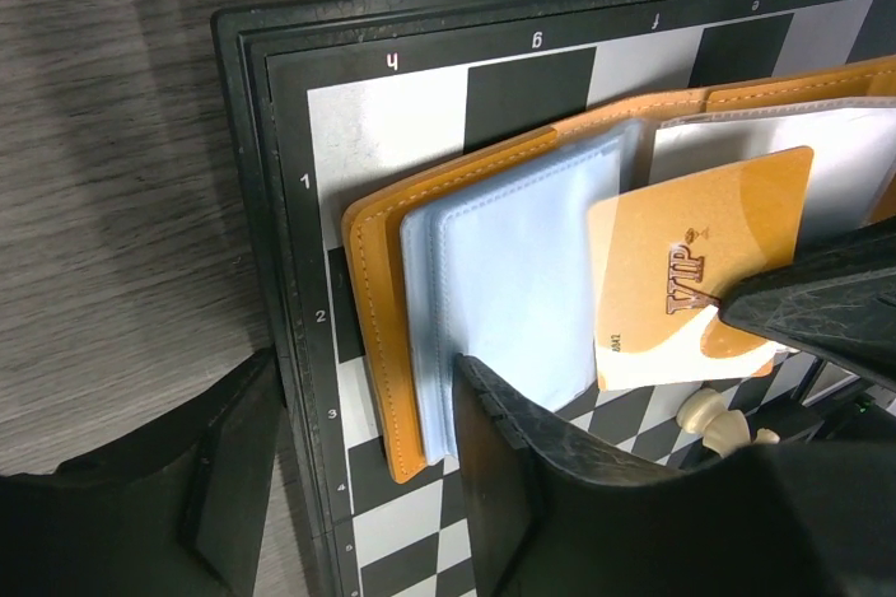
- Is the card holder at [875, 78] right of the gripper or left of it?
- Right.
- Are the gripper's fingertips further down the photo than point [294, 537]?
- No.
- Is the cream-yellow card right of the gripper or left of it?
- Right.
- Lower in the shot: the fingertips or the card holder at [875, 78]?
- The fingertips.
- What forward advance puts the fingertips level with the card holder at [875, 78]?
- 55 mm.
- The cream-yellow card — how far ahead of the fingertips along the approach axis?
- 25 mm.
